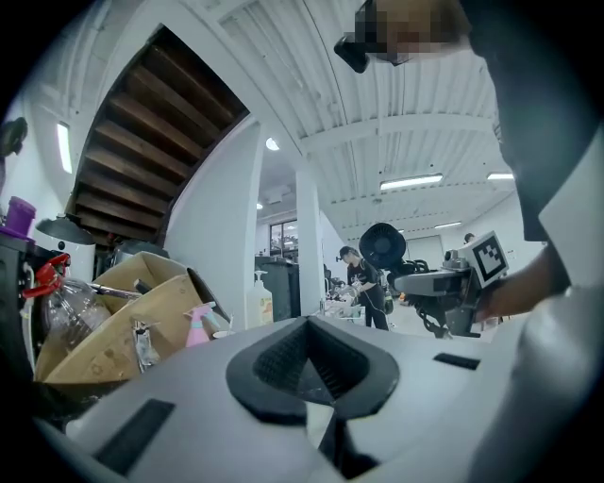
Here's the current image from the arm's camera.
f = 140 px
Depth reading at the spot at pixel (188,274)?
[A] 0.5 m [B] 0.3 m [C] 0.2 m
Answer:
[B]
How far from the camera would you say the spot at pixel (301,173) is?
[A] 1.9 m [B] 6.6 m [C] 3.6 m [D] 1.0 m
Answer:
[A]
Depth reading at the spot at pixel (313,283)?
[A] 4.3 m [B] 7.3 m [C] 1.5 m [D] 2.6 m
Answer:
[C]
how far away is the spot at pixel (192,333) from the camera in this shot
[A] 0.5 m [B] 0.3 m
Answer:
[B]
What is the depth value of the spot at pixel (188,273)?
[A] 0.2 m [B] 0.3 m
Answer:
[B]
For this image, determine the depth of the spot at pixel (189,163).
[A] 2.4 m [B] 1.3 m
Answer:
[B]
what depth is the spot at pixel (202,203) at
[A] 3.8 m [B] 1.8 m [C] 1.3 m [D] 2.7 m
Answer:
[C]
